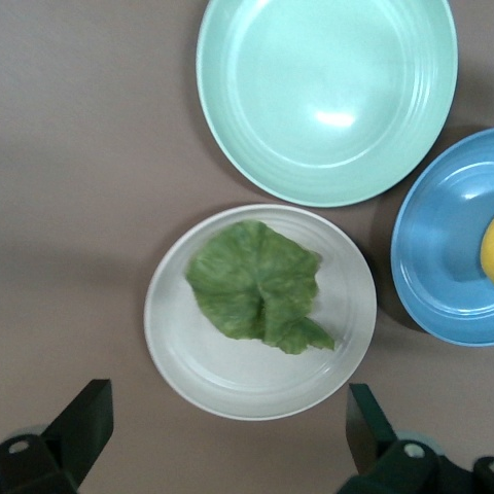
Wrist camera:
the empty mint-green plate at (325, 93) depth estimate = 0.318 m
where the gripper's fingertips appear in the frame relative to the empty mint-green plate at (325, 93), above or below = below
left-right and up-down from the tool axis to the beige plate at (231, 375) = 0.012 m to the left and 0.069 m down
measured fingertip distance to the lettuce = 0.178 m
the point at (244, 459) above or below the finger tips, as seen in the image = below
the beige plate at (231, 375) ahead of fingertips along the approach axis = 0.198 m
